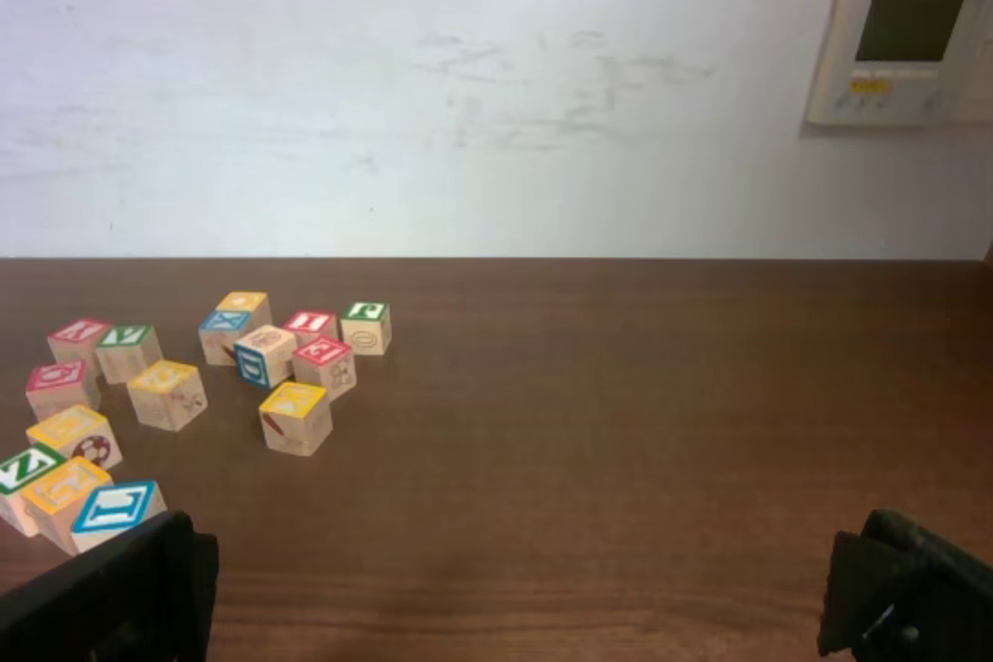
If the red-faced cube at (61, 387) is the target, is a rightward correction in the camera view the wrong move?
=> yes
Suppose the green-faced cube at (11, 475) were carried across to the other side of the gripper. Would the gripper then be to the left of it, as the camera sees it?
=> yes
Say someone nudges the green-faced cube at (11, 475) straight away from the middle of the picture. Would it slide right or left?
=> left
